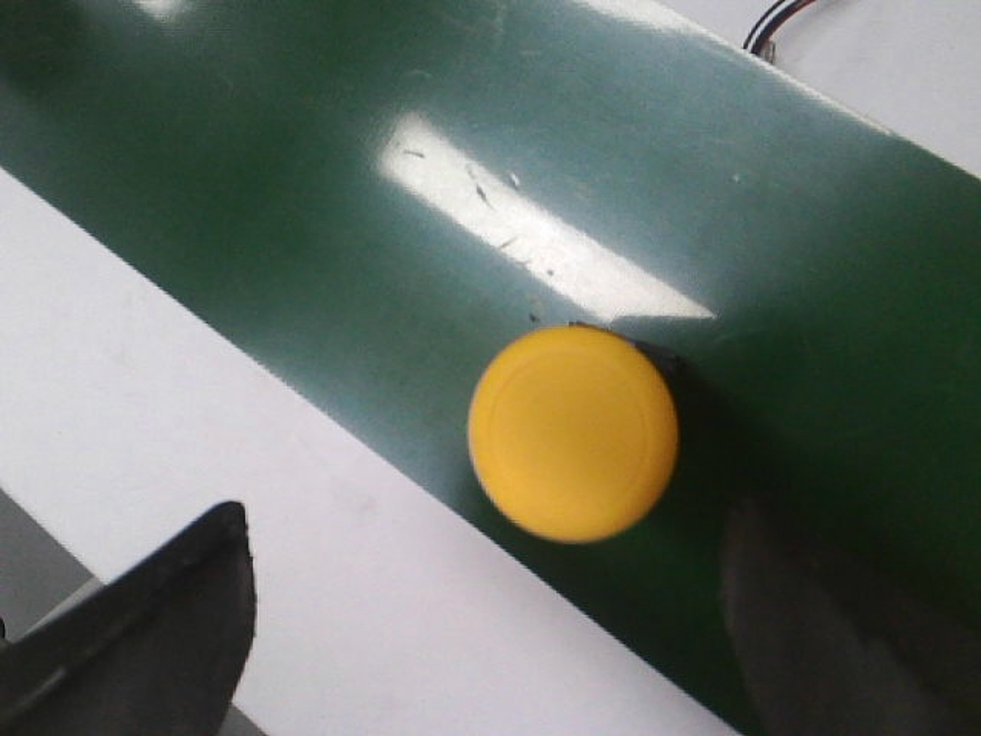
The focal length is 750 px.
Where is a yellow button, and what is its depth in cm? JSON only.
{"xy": [574, 420], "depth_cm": 13.1}
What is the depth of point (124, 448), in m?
0.327
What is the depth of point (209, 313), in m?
0.238
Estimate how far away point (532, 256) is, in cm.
21.3
